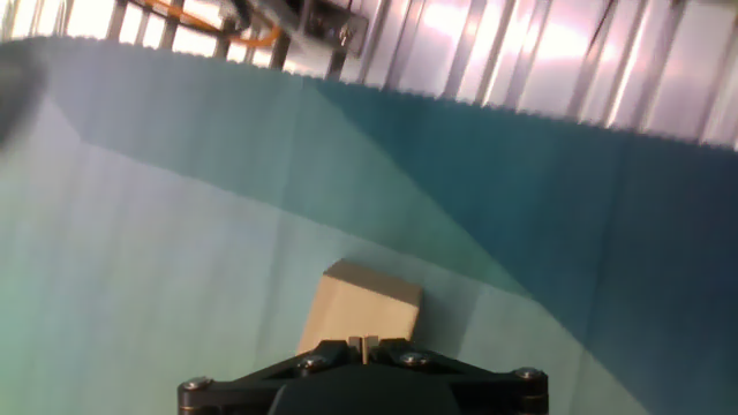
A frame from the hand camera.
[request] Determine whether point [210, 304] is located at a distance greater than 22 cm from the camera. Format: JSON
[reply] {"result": true}
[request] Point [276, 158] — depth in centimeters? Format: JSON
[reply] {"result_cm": 36}
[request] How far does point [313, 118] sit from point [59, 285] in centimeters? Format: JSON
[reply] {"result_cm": 23}
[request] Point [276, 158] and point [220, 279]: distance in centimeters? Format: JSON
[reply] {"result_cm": 10}
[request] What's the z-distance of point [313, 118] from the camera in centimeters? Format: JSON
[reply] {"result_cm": 36}
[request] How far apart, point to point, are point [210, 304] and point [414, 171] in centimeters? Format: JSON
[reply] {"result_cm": 17}
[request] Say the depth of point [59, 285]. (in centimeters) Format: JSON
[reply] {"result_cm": 39}
